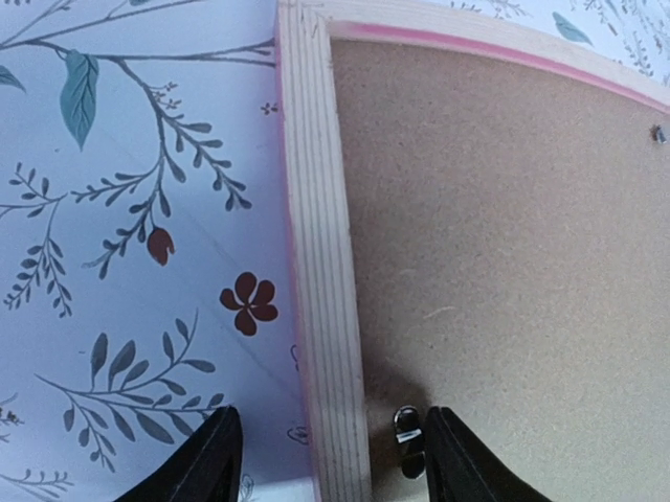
What's the distance from my viewpoint to the surface at (75,284), in inches?
=> 3.5
So how far away from us is the surface at (453,115) in this picture, in inches?
=> 4.1
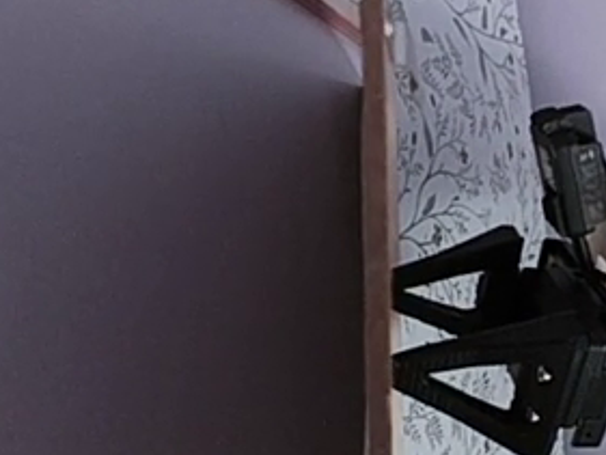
What's the distance from my viewpoint to the surface at (432,199), in inches?
=> 19.3
So how far away from us is the surface at (117,236) in this picture, in inches?
=> 9.7
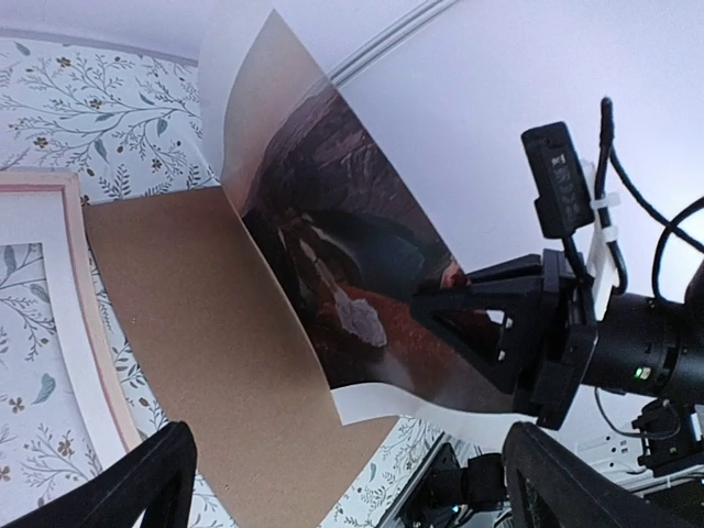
What's the distance from my viewpoint to the surface at (471,35), in inches?
=> 23.3
So how far away from us is the surface at (509,26) in this picture, in inches?
=> 21.7
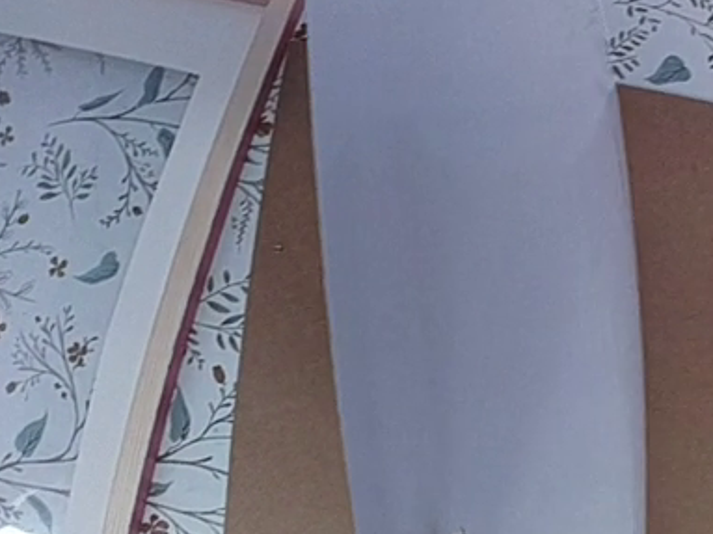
What's the distance from my viewpoint to the surface at (695,525), in inches?
=> 11.9
So how far away from us is the surface at (149,473) in this picture, in inches?
=> 12.5
